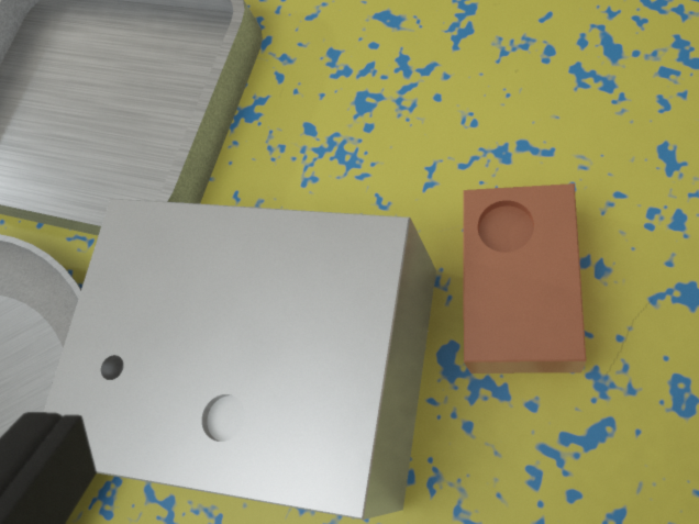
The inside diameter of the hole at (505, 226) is 0.8 in.
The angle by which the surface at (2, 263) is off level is 28 degrees.
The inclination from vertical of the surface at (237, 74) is 0 degrees.
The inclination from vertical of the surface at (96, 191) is 90 degrees.
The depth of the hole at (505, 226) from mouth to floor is 0.2 in.
